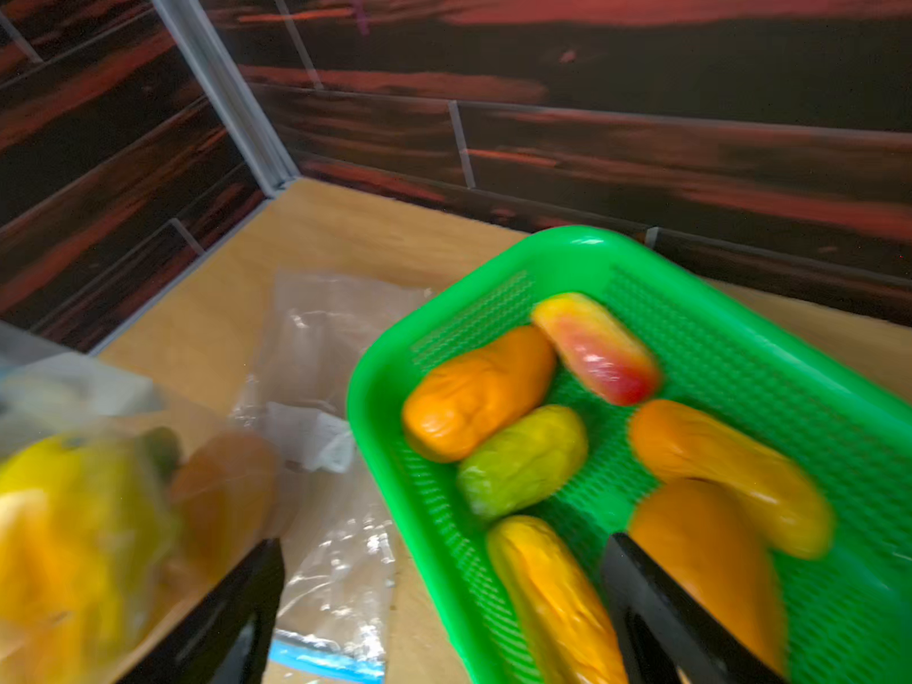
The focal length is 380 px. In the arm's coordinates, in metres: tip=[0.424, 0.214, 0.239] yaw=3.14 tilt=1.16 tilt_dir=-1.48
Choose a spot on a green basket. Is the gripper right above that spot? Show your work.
Green basket: at (880, 609)
Spot straight below the gripper: (493, 622)
Error right in the picture: about 0.219 m
Error up in the picture: about 0.009 m
Picture right, in the arm's axes = (cos(yaw), sin(yaw)) = (cos(3.14), sin(3.14)) = (-1.000, 0.002)
Picture up, in the arm's axes = (-sin(yaw), cos(yaw)) = (-0.002, -1.000)
Move = error right * picture right + error up * picture up = 0.219 * (-1.000, 0.002) + 0.009 * (-0.002, -1.000) = (-0.219, -0.009) m
New position = tip + move = (0.424, 0.214) + (-0.219, -0.009) = (0.205, 0.205) m
Length of the move = sqrt((-0.219)^2 + (-0.009)^2) = 0.219 m
Lined up (within 0.02 m)? 0.219 >= 0.02, so no
